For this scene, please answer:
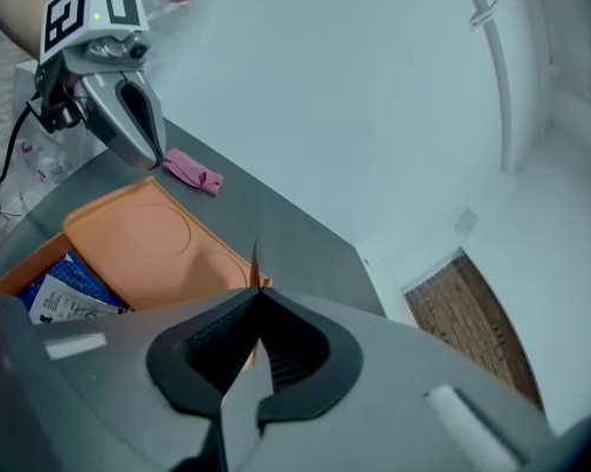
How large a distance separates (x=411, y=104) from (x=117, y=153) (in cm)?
87.6

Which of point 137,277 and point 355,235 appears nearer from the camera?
point 137,277

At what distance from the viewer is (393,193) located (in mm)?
852

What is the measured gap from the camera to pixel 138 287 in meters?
0.131

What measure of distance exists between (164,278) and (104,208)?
107 millimetres

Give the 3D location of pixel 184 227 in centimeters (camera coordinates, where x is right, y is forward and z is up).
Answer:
(-14.8, 20.8, 0.8)

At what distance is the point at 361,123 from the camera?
0.565m

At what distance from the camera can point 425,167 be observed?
77.4 cm

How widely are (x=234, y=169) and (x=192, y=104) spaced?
0.265 meters

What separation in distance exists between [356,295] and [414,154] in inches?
26.27

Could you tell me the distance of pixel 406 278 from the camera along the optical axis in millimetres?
1441

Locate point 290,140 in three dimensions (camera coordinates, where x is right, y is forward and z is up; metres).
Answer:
(-0.008, 0.569, 0.335)

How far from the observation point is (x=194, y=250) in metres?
0.204

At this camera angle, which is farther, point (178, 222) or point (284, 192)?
point (284, 192)

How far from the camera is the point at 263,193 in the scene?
0.617 meters

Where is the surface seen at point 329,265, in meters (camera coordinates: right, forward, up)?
(0.128, 0.679, -0.113)

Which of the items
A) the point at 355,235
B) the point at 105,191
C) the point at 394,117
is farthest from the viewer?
the point at 355,235

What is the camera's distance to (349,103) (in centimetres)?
50.5

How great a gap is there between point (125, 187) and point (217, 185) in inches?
10.55

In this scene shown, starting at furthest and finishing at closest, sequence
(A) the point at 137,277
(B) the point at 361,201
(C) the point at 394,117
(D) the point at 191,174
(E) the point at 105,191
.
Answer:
(B) the point at 361,201
(C) the point at 394,117
(D) the point at 191,174
(E) the point at 105,191
(A) the point at 137,277

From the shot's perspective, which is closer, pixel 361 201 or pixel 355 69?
pixel 355 69

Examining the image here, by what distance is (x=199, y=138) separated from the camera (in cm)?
48.6

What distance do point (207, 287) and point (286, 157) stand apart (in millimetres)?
555
